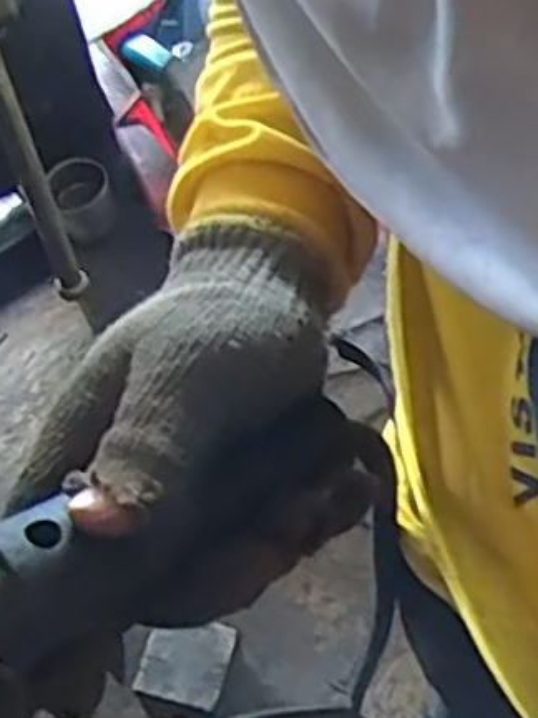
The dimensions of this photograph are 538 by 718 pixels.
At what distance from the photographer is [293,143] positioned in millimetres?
337

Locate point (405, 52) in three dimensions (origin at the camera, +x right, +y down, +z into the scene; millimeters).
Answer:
(34, -77, 237)

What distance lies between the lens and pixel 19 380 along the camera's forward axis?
1.472 metres

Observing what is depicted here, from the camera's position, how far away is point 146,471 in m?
0.254

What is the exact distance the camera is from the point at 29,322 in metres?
1.528

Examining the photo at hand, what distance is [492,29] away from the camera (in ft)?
0.645

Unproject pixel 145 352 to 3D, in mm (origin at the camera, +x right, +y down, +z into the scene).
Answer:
(-35, -2, 277)

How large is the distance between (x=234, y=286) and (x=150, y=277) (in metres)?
1.091

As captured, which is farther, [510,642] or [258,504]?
[510,642]

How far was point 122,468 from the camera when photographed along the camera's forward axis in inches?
10.01

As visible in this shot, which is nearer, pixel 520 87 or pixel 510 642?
pixel 520 87

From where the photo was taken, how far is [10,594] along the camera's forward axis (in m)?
0.242

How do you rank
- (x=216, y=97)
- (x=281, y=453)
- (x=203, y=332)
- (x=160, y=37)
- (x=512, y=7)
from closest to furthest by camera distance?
(x=512, y=7)
(x=203, y=332)
(x=281, y=453)
(x=216, y=97)
(x=160, y=37)

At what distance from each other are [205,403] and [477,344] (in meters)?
0.097

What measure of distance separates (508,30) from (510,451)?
147 mm

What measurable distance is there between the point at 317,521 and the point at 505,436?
0.066 m

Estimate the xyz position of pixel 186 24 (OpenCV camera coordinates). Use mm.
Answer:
(-105, -427, 1207)

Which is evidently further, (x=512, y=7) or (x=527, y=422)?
(x=527, y=422)

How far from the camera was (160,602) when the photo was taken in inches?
10.81

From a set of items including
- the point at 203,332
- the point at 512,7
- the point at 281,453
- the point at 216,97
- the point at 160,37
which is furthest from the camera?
the point at 160,37

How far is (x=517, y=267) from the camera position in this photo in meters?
0.236

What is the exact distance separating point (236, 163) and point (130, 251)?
3.330ft

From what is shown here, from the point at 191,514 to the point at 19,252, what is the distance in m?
1.418
